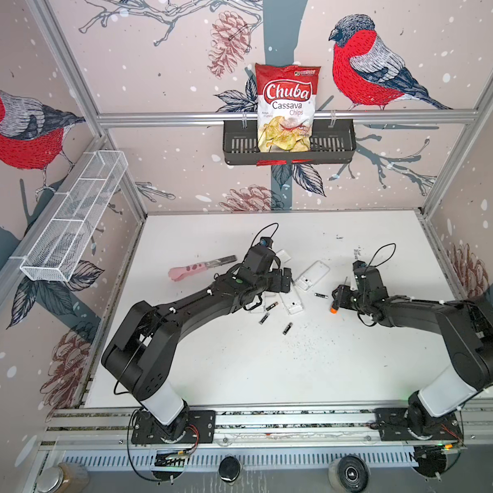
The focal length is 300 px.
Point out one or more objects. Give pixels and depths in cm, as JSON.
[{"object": "metal lidded jar", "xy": [63, 477], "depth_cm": 60.8}, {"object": "aluminium base rail", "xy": [79, 427], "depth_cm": 75.9}, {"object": "white wire mesh basket", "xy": [73, 214], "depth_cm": 80.0}, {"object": "Chuba cassava chips bag", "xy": [285, 115], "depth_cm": 86.2}]
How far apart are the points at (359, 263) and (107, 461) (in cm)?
81.3
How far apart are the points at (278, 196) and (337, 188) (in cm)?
23.9
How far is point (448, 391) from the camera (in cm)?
56.7
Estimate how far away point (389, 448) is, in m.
0.72
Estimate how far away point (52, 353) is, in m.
0.78
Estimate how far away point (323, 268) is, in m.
1.05
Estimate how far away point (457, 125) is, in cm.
99.4
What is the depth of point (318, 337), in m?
0.90
